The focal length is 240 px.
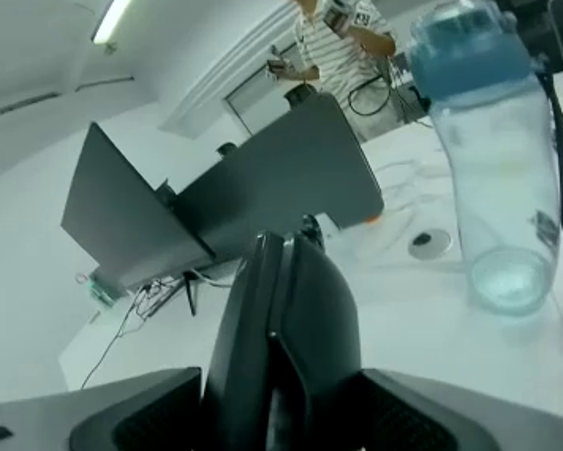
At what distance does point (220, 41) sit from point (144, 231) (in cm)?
373.1

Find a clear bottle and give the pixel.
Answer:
[492,159]

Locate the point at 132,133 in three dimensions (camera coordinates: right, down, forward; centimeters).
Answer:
(-221.1, -142.3, 317.4)

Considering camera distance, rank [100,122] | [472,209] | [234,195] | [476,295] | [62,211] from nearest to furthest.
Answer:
[472,209] → [476,295] → [234,195] → [62,211] → [100,122]

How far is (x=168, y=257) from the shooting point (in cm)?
58.1

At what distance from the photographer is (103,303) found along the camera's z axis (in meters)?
1.384

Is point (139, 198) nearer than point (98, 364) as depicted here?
Yes

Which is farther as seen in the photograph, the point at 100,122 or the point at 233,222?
the point at 100,122

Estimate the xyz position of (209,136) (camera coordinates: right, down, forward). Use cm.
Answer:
(-124.0, -156.2, 401.1)

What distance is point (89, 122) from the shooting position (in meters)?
2.713

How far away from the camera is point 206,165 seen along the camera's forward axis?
404.9cm

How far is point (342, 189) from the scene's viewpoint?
459 mm

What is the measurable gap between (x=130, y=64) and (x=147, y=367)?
4732 millimetres

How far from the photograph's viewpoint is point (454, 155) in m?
0.172

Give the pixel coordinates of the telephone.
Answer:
[277,378]

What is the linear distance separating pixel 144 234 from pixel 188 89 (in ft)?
10.929

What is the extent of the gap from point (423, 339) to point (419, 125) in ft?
2.869

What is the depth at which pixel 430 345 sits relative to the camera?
22.0cm

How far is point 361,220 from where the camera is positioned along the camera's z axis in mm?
488
